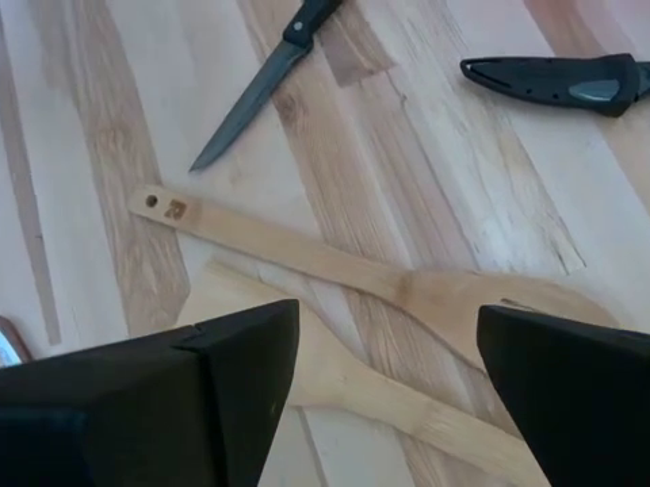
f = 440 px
depth to pixel (69, 376) ... 4.9 cm
the wooden slotted turner near (367, 276) depth (from camera) ... 25.5 cm
pixel (45, 295) depth estimate ... 30.0 cm
Distance (the wooden slotted turner near (367, 276), pixel (264, 187)) ... 9.0 cm
direct distance pixel (462, 269)–pixel (45, 295) ... 26.8 cm
pixel (100, 173) depth ... 31.4 cm
